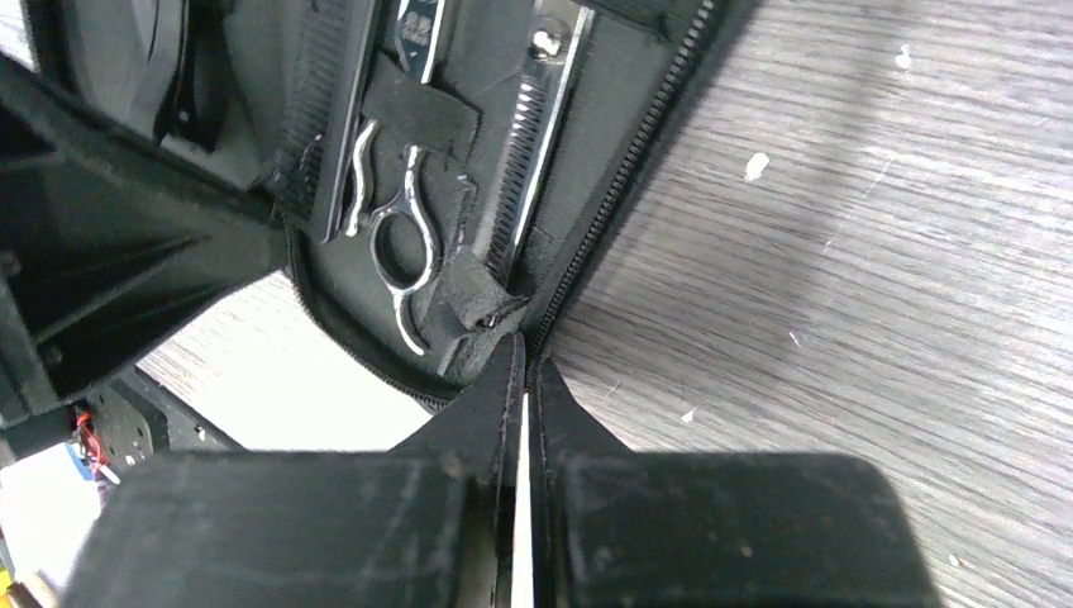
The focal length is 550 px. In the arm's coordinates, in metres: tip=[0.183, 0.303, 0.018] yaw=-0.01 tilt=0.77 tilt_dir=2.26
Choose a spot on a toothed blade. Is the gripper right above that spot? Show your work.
Toothed blade: pixel (538, 127)
Going straight down, the gripper lands at: (540, 359)
Offset right in the image: about 0.004 m
Offset up in the image: about 0.062 m
Image right, in the arm's axes = (cos(yaw), sin(yaw)) = (cos(-0.01), sin(-0.01)) = (1.000, -0.010)
Image up, in the arm's axes = (-sin(yaw), cos(yaw)) = (0.010, 1.000)
Move = offset right * image right + offset up * image up = 0.004 * (1.000, -0.010) + 0.062 * (0.010, 1.000) = (0.005, 0.062) m
Target = tip + move = (0.183, 0.303) + (0.005, 0.062) = (0.188, 0.365) m
Length of the move = sqrt(0.005^2 + 0.062^2) = 0.062 m
Lined up (within 0.02 m)? 0.062 >= 0.02, so no
